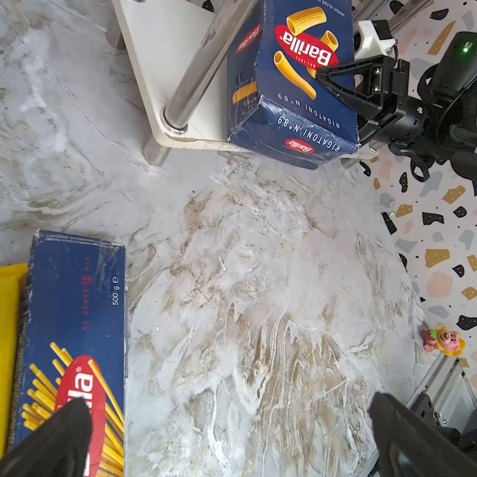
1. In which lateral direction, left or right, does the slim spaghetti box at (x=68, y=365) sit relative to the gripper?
left
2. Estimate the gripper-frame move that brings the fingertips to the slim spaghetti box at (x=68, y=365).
11.9 cm to the left, 7.2 cm down and 8.5 cm forward
